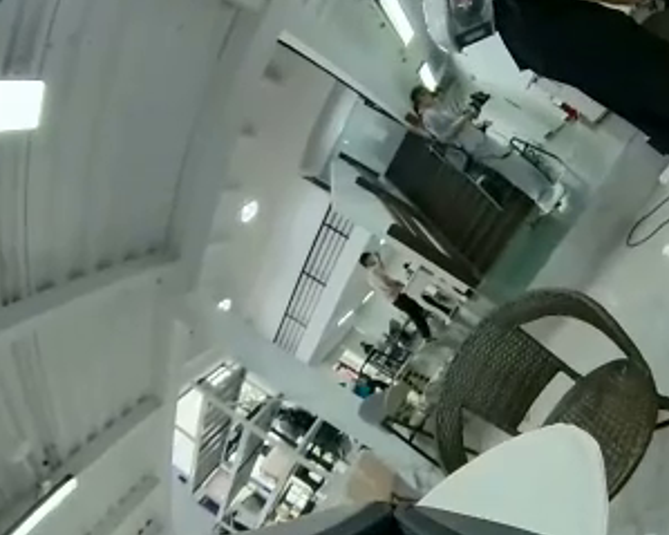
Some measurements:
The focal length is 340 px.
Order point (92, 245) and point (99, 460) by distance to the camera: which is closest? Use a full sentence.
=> Of point (92, 245) and point (99, 460), the lower depth value goes to point (92, 245).
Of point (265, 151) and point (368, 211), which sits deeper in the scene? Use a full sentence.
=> Between point (265, 151) and point (368, 211), the one lying at greater depth is point (265, 151).
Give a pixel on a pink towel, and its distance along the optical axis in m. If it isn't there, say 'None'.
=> None
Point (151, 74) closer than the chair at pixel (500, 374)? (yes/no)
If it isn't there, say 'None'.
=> no
